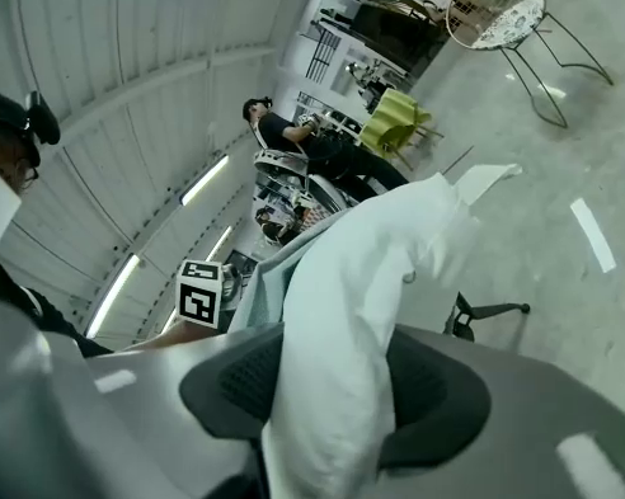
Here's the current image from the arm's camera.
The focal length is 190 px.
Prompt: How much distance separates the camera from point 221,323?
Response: 26.3 centimetres

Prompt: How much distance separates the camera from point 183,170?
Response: 267.3 centimetres

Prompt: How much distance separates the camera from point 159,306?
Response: 370.1 centimetres

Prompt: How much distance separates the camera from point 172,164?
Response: 235.9 centimetres

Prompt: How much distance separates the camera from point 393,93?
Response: 133.3 centimetres

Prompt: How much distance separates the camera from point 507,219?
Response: 64.1 centimetres

